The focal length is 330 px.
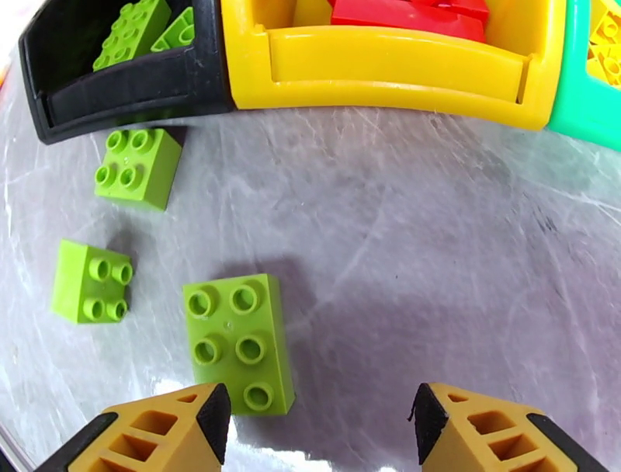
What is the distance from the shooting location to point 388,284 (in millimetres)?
120

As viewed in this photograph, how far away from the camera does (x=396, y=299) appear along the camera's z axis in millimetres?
119

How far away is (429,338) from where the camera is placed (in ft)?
0.377

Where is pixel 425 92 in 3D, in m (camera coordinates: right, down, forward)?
(0.036, -0.049, 0.098)

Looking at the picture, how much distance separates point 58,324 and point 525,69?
24.4 centimetres

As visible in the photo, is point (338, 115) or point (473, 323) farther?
point (338, 115)

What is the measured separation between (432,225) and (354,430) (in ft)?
0.282

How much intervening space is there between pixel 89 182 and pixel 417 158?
16.5cm

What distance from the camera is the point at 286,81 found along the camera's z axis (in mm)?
99

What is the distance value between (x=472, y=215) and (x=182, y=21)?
0.165 m

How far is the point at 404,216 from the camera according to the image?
0.409ft

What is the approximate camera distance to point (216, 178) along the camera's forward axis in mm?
134

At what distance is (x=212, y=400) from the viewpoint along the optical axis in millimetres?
78

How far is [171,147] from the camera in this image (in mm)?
129

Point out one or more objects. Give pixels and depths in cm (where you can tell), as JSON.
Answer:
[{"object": "yellow plastic bin", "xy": [388, 54], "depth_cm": 9.3}, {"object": "grey marbled table", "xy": [435, 234], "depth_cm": 12.2}, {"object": "green plastic bin", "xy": [594, 93]}]

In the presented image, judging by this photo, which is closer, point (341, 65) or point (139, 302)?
point (341, 65)

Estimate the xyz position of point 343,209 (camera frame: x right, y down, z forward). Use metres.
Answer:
(0.010, -0.011, 0.127)
